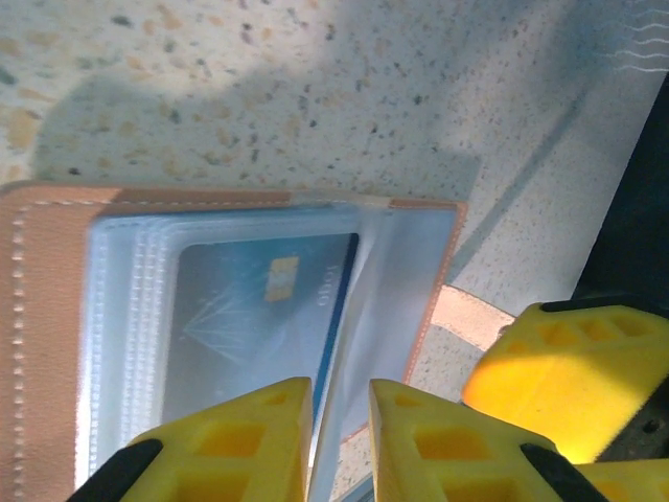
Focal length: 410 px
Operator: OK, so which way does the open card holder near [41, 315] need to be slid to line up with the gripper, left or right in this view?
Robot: Right.
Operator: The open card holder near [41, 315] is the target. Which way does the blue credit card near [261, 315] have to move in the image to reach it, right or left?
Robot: Left.
